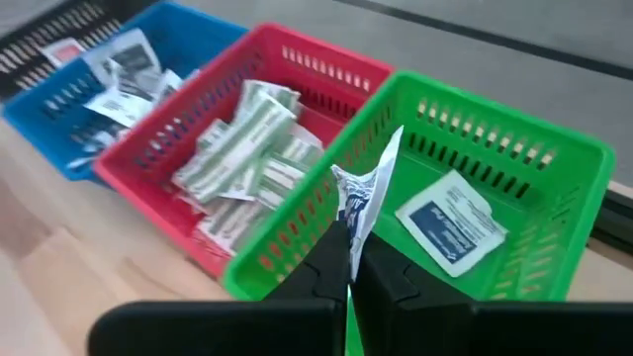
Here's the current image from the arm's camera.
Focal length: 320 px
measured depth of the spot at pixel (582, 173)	6.0 in
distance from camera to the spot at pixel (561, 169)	6.3 in
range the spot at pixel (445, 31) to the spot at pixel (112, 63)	48.5 in
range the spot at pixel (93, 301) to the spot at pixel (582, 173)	11.1 in
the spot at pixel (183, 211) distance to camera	8.3 in
